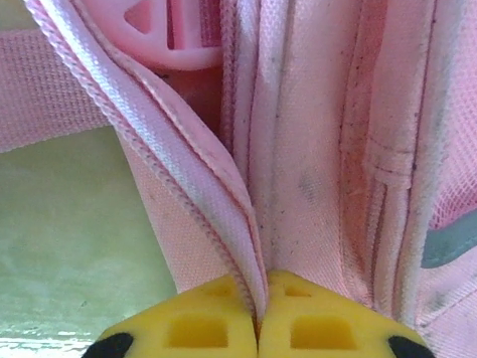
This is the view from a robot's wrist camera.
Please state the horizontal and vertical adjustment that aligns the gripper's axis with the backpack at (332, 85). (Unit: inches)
0.7 inches right / 1.6 inches up
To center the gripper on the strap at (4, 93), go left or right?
Left
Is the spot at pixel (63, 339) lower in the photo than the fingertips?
Yes
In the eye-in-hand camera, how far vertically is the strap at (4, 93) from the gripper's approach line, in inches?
1.6 inches up
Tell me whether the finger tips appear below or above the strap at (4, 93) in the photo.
Below
